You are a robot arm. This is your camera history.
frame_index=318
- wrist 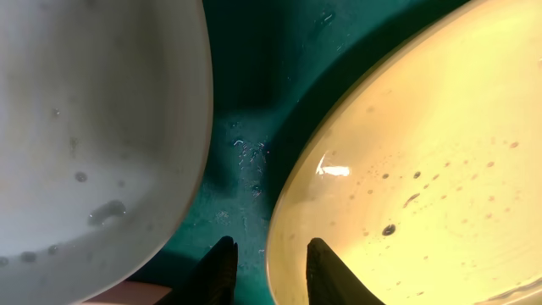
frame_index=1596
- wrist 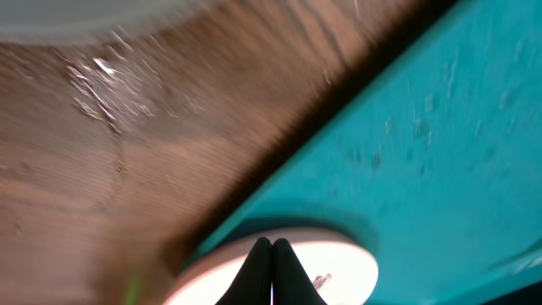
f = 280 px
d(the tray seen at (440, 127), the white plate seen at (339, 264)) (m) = 0.127
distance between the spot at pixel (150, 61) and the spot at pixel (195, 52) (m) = 0.018
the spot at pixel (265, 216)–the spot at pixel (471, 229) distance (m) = 0.199
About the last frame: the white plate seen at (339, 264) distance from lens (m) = 0.216
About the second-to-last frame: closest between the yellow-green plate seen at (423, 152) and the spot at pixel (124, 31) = spot at pixel (124, 31)
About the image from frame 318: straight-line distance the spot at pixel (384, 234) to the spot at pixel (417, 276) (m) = 0.040
